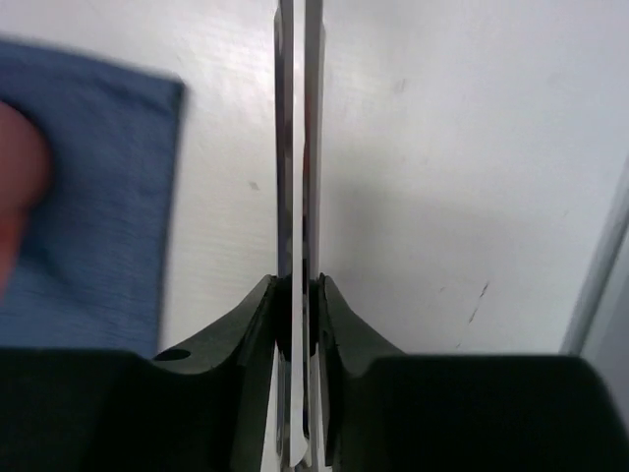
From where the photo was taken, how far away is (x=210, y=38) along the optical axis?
192 mm

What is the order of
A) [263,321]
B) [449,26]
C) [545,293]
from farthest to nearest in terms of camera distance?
1. [545,293]
2. [449,26]
3. [263,321]

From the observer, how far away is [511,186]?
0.20 metres

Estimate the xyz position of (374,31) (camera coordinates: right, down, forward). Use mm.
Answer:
(30, -103, 188)

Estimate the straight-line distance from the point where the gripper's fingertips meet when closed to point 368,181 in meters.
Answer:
0.08

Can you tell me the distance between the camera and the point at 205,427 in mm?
55

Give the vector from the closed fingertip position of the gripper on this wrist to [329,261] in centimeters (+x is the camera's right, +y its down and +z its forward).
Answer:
(1.5, -0.6, 6.7)

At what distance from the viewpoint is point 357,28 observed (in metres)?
0.19

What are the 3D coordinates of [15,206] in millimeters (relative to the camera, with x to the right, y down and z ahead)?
(-153, -18, 195)

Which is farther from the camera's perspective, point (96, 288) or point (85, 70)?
point (96, 288)

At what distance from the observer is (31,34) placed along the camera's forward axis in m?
0.20

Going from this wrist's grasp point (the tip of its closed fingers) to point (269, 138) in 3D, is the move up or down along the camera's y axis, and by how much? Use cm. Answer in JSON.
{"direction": "up", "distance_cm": 7.1}

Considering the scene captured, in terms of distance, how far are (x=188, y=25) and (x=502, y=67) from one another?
0.520 feet

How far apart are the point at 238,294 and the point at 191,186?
0.217 ft

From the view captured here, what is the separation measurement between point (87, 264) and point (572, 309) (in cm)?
27.8

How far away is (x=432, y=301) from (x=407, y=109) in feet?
0.35

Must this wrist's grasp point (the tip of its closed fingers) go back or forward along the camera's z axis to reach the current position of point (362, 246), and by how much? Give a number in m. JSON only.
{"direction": "forward", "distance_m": 0.064}

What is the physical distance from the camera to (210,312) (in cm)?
22.5

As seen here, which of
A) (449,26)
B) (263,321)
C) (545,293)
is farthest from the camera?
(545,293)

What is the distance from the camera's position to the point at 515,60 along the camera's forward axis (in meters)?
0.19

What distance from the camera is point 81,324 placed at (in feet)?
0.74

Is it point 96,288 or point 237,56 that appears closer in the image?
point 237,56

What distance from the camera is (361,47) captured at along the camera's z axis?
190mm

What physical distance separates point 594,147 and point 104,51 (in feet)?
0.84

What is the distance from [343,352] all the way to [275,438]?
197mm

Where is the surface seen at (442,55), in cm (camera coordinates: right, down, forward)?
(6.3, -9.2, 18.9)

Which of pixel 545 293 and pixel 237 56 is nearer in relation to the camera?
pixel 237 56
